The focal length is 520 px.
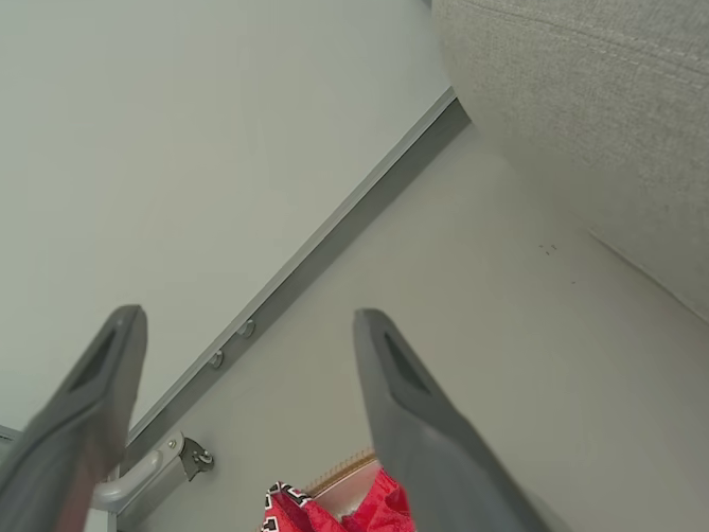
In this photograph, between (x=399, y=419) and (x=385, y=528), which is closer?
(x=399, y=419)

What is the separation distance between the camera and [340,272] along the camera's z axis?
852 millimetres

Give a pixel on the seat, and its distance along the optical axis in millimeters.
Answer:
[697,59], 233 millimeters

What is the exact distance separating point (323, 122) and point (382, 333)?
646 mm

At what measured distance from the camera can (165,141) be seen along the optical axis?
65.0cm

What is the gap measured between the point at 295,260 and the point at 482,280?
288 mm

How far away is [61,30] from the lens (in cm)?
53.7

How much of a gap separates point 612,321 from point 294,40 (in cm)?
46.0

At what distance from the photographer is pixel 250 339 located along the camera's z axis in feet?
3.066

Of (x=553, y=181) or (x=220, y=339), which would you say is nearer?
(x=553, y=181)

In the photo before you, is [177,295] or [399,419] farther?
[177,295]

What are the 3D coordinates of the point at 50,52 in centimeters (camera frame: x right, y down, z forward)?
(-34.6, -25.0, 54.4)

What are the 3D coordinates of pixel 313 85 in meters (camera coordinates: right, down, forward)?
(-0.054, -0.233, 0.682)

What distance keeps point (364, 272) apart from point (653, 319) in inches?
14.97

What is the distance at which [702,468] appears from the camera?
0.453 meters

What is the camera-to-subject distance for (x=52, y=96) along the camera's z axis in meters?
0.569

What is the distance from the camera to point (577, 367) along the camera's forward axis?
1.810ft

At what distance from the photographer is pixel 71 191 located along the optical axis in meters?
0.639
